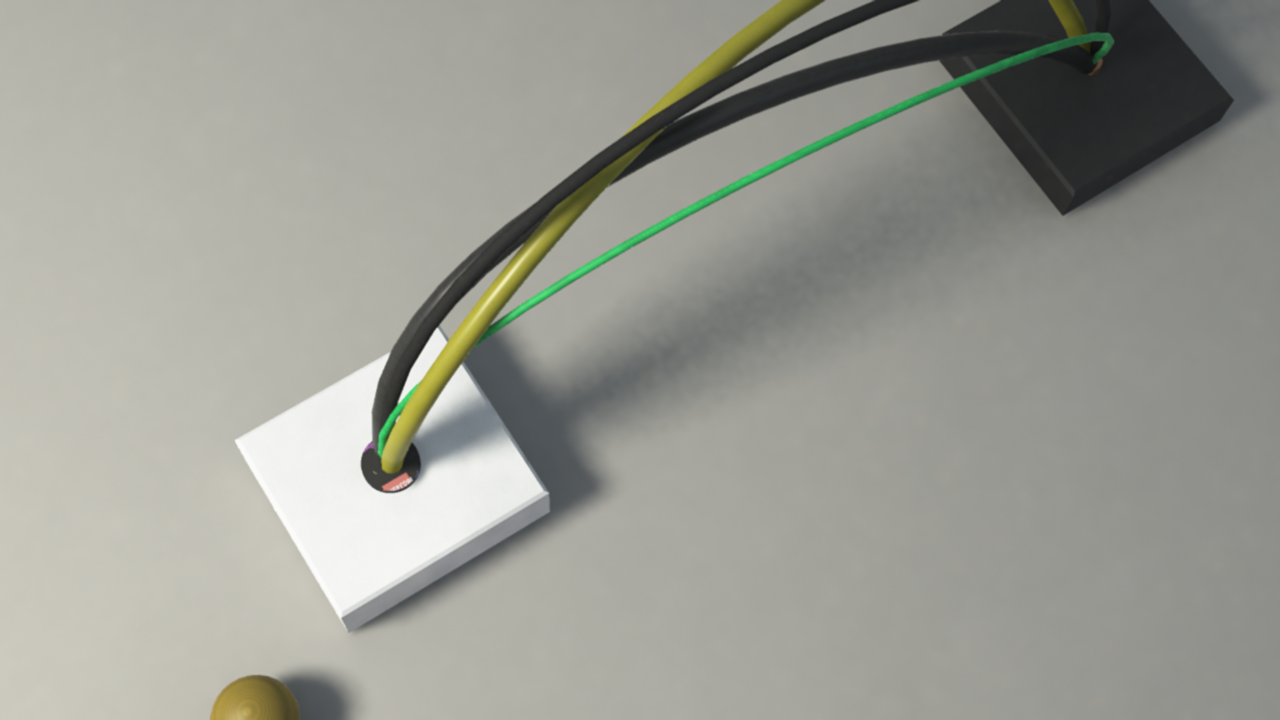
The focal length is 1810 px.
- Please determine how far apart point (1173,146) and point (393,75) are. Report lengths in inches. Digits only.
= 17.6
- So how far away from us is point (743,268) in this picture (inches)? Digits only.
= 39.4
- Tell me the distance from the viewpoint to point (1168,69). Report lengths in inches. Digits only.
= 40.3
